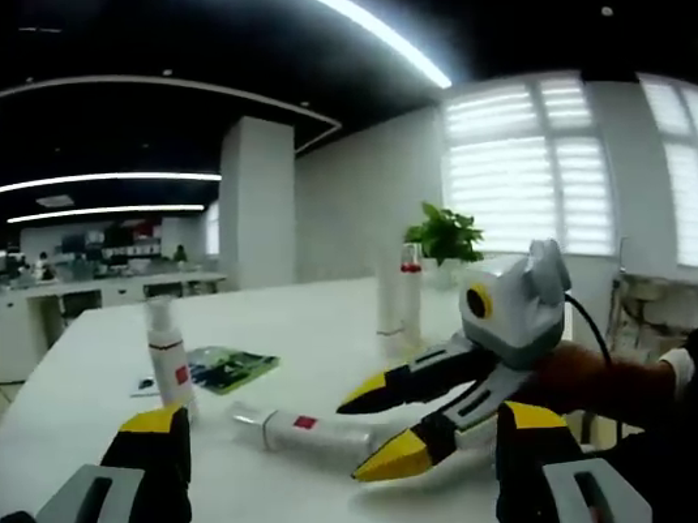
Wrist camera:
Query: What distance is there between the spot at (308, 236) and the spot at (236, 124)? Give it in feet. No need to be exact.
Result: ~6ft
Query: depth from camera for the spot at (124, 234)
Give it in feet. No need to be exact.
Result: ~12ft
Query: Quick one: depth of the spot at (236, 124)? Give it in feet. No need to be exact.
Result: ~9ft
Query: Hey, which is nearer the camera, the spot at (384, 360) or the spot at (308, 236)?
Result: The spot at (384, 360)
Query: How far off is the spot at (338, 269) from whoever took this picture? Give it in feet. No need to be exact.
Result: ~12ft
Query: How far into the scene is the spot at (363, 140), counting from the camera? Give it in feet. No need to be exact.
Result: ~11ft
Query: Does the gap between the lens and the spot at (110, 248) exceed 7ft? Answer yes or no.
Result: Yes
